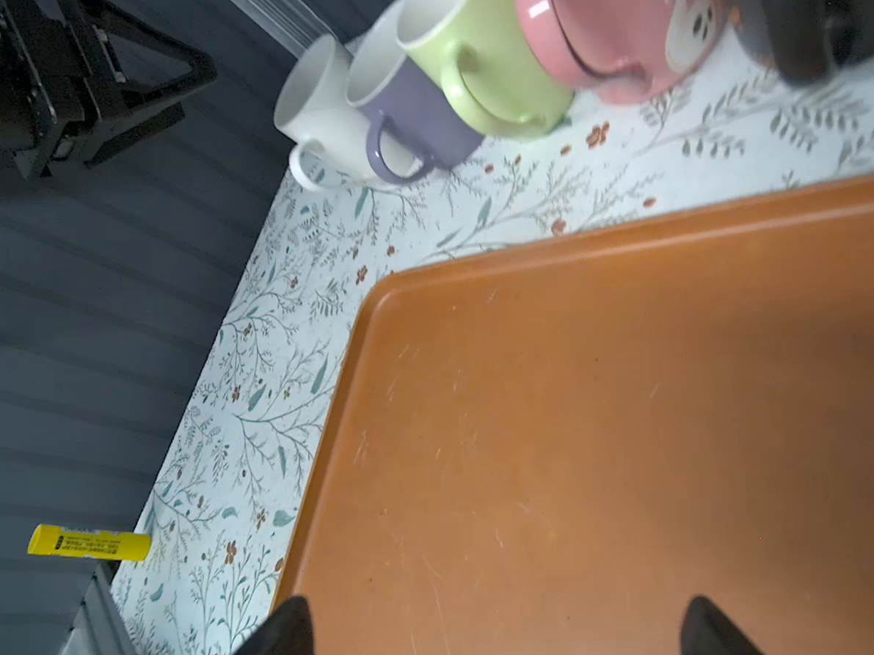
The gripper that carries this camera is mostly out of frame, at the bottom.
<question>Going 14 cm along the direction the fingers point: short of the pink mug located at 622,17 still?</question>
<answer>yes</answer>
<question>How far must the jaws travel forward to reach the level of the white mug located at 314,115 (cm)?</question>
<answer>That'd be 35.1 cm.</answer>
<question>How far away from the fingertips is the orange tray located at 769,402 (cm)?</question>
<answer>My estimate: 14.9 cm.</answer>
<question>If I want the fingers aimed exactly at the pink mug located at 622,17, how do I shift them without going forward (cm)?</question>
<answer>Correction is 6.5 cm right and 11.2 cm up.</answer>
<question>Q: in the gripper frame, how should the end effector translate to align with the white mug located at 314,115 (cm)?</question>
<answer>Jog 13.5 cm left and 6.2 cm up.</answer>
